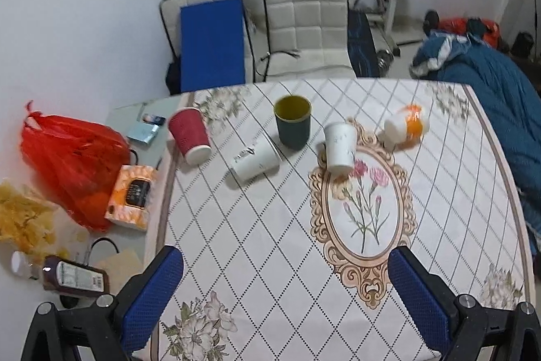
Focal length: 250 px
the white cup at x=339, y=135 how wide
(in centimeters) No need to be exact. Roughly 6 centimeters.
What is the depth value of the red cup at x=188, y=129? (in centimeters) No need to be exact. 50 centimeters.
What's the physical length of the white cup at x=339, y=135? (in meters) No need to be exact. close to 0.10 meters
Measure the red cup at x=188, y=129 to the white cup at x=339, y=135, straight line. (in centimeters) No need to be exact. Approximately 31 centimeters.
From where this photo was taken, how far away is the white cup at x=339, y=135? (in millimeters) That's 465 millimeters.
